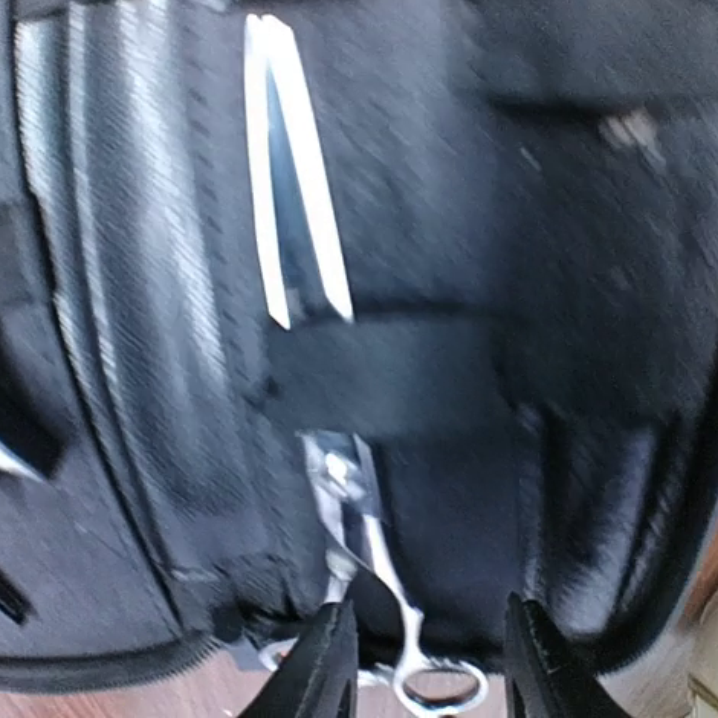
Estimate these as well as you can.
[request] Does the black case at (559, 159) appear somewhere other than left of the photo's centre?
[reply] Yes.
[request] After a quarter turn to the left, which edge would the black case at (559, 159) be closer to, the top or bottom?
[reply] Top.
